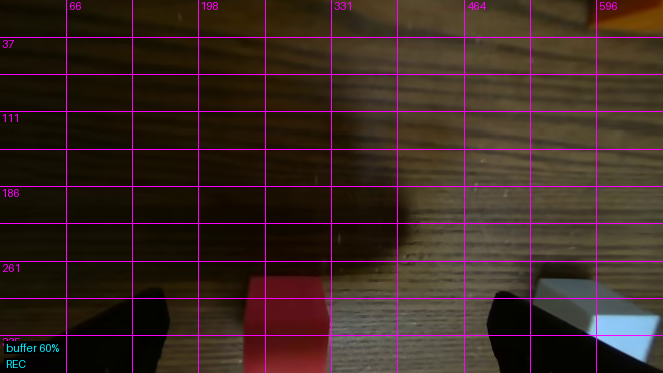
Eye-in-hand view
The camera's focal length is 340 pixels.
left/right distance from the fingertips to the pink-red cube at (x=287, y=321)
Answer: I'd say 11 millimetres to the left.
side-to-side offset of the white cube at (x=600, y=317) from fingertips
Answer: Probably 95 millimetres to the right.
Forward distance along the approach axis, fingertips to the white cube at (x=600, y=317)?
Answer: Close to 19 millimetres.
